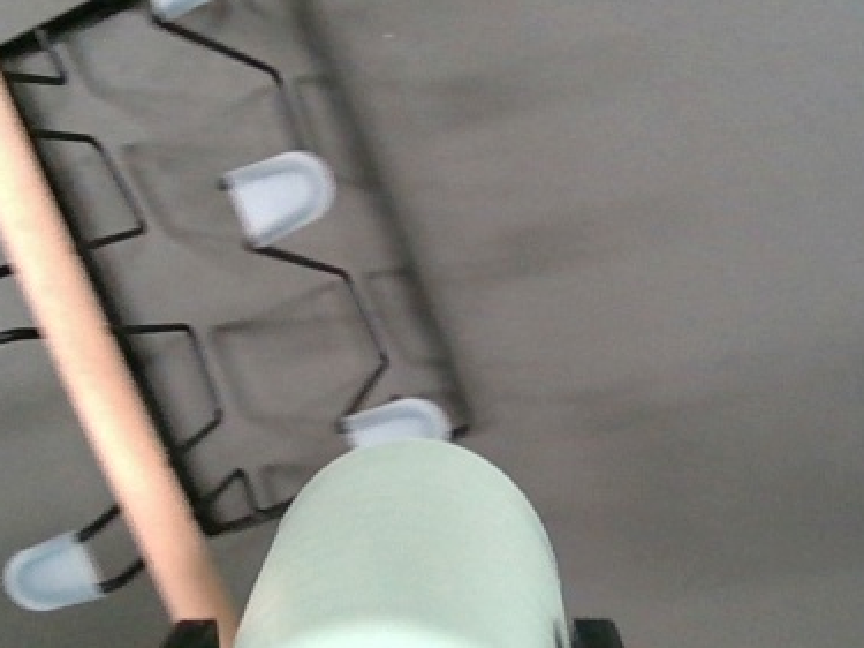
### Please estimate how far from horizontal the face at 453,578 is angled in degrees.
87 deg

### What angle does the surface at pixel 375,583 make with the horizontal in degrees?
87 deg

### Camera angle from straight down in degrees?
8 deg

